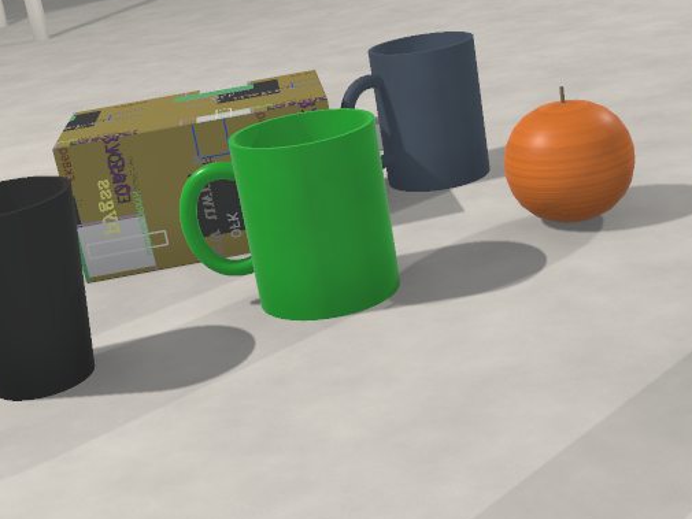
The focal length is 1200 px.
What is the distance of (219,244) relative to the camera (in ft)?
2.607

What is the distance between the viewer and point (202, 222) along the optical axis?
0.789 meters

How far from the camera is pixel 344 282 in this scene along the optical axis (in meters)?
0.661

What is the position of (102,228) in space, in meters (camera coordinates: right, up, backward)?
(-0.159, 0.021, -0.783)

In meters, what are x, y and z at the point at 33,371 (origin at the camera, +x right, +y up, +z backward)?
(-0.162, -0.058, -0.620)

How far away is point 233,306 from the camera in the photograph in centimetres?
71.0

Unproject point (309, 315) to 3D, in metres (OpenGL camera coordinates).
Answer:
(-0.021, -0.031, -0.667)

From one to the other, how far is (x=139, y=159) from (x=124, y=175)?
0.048ft

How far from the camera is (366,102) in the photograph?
1.193 metres

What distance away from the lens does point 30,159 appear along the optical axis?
46.99 inches

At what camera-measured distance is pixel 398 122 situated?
33.76 inches

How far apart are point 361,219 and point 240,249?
0.162 meters

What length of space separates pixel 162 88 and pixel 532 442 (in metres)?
1.045

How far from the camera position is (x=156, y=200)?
30.75 inches

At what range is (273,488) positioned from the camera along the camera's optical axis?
49.8cm
